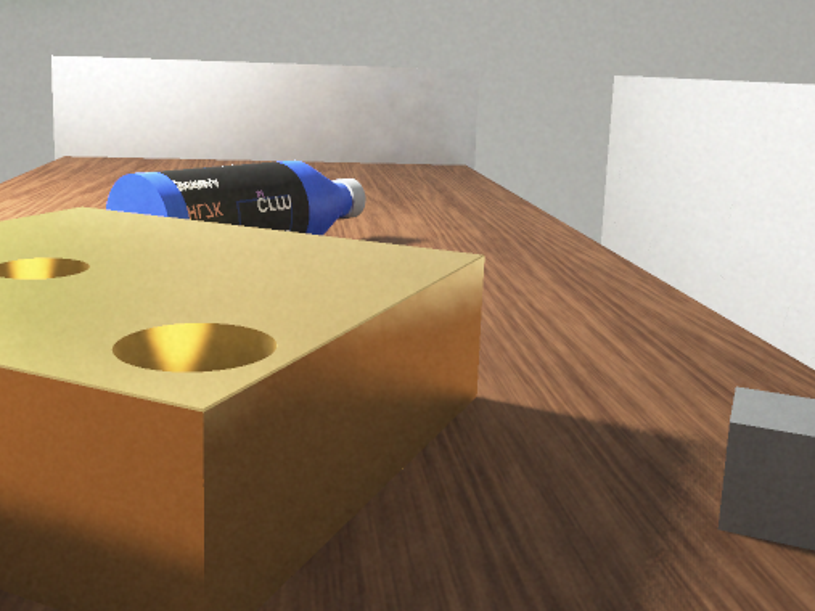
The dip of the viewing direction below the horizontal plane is 15°.
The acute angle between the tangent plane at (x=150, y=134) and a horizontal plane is 90°.
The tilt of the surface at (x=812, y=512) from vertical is 0°.
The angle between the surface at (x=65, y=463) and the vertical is 0°.
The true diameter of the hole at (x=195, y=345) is 0.042 metres.
